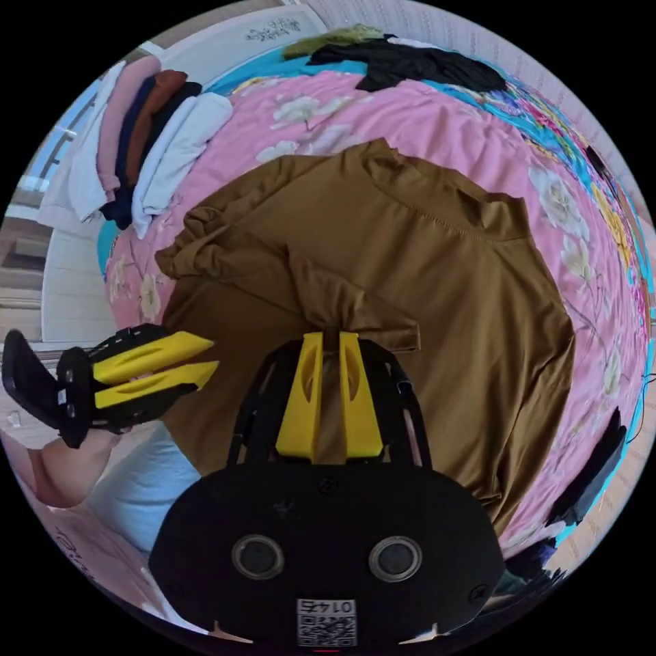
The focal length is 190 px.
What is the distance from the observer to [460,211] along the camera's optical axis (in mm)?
134

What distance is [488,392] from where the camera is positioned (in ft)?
0.407

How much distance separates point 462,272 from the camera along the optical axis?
0.440ft

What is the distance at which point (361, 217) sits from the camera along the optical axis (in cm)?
16.1

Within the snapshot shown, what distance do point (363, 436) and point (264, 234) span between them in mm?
204

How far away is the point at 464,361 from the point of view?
128 millimetres

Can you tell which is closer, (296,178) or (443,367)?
(443,367)

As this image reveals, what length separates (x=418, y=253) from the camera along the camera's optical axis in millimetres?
146

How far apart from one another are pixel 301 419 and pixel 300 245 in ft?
0.516

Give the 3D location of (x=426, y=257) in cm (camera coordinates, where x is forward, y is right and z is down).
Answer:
(14.4, 8.3, -6.5)

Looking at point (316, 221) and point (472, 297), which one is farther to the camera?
point (316, 221)

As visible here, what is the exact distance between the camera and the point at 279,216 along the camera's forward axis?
181mm

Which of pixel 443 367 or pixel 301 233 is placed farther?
pixel 301 233

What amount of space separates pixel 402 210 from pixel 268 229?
0.138 meters

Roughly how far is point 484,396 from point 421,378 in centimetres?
6.3

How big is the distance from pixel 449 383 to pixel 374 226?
148mm

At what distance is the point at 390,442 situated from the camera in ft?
0.196

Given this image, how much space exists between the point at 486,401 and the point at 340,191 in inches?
9.53

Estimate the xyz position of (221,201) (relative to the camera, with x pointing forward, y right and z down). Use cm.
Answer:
(19.9, -14.6, -17.9)

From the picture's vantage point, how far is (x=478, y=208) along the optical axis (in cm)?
12.5

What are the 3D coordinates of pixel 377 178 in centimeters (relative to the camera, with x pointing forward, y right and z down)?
(15.8, 5.1, -16.3)
